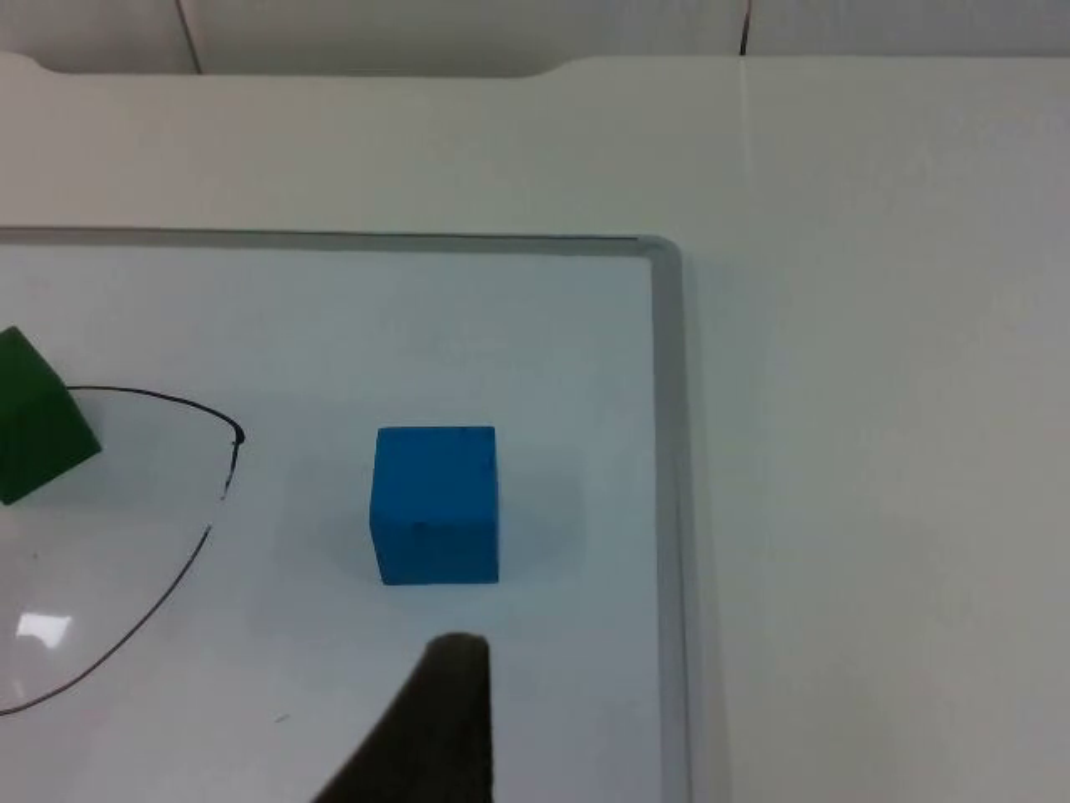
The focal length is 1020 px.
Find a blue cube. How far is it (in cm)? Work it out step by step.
Pixel: (437, 504)
Edge pixels: (432, 426), (435, 582)
Apparent span = √((435 − 432)² + (582 − 426)²) = 156 px
Actual span ≈ 6.5 cm
Distance = focal length × actual span / apparent span = 1020 × 6.5 / 156 = 42.5 cm
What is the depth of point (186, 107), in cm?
67.0
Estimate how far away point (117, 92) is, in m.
0.686
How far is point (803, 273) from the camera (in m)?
0.541
